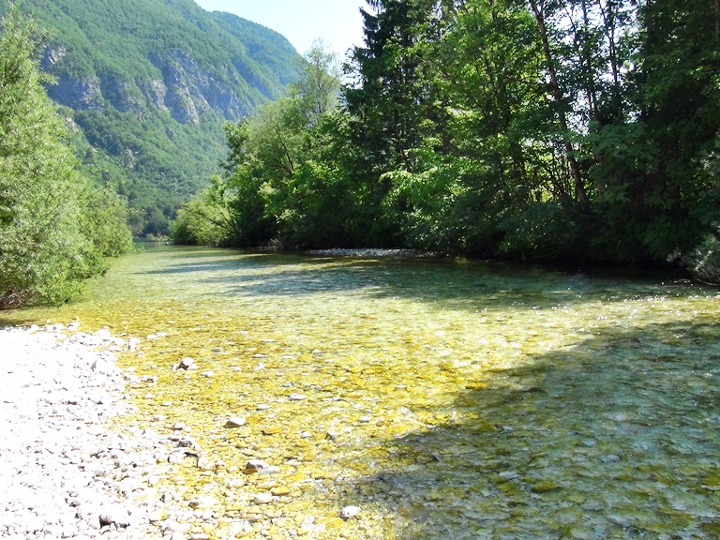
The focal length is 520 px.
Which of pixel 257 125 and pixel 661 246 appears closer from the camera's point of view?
pixel 661 246

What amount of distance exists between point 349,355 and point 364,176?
30.2m

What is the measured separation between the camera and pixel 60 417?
20.4 feet

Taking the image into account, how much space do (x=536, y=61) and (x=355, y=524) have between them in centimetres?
2145

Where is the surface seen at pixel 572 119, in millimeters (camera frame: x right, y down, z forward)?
(8204, -5809, 19634)

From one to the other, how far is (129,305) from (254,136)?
42090mm

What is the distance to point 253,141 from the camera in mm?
56096

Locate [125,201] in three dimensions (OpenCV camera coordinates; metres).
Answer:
(-27.09, -7.99, 62.59)

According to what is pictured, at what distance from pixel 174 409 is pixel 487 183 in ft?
64.1

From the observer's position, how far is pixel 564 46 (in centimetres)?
1965

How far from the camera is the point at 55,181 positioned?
44.1 ft

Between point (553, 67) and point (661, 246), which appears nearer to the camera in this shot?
point (661, 246)

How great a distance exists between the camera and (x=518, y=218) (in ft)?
69.0

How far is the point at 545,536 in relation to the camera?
3.50 meters

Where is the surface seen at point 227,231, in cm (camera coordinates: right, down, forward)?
(-1591, -471, 6438)

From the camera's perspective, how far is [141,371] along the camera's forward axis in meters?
8.27

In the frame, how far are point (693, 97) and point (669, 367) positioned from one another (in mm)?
12124

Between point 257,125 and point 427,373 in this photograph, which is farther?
point 257,125

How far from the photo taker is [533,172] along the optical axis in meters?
22.6

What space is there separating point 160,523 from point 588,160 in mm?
19988

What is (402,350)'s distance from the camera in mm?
8713

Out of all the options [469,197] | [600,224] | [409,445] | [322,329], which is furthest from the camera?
[469,197]

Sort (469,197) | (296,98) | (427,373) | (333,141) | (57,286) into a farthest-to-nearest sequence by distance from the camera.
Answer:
(296,98) → (333,141) → (469,197) → (57,286) → (427,373)
